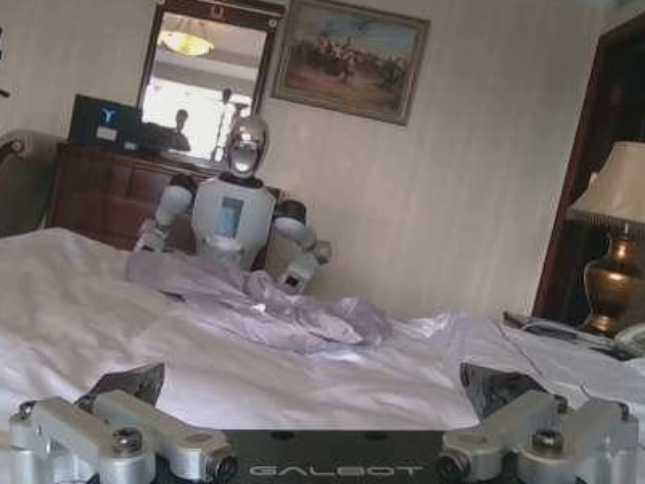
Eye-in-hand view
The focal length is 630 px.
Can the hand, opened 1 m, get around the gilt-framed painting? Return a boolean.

true

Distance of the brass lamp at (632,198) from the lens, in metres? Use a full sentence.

Along the camera's viewing axis, the brass lamp at (632,198) is 2.22 m out.

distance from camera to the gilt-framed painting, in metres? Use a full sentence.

Along the camera's viewing axis, the gilt-framed painting is 3.62 m out.

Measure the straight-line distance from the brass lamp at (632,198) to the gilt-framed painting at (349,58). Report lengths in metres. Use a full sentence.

The brass lamp at (632,198) and the gilt-framed painting at (349,58) are 1.86 m apart.

